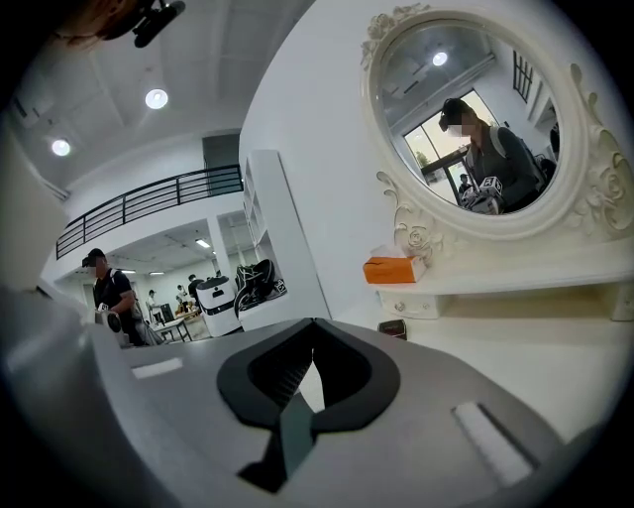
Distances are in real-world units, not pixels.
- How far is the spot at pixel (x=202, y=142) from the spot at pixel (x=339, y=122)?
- Around 4749 millimetres.
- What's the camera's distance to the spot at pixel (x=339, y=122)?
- Around 495 millimetres.
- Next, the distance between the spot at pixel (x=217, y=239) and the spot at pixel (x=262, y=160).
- Around 2529 millimetres.
